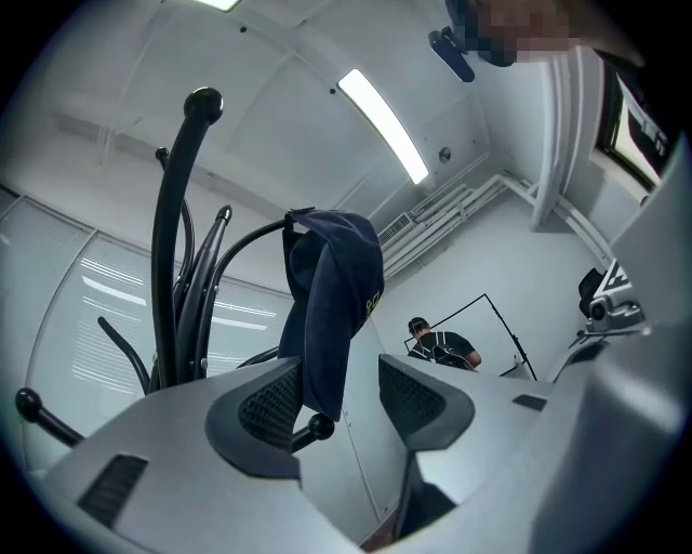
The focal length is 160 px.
Which is further off, point (283, 136) or point (407, 210)?
point (407, 210)
Relative to the camera, is point (213, 348) nearer than point (353, 157)? (Y/N)
Y
Is it point (400, 150) or point (409, 190) that's closer to the camera?
point (400, 150)
I want to know how far point (458, 183) is from the camera. I need it in meters.
2.05
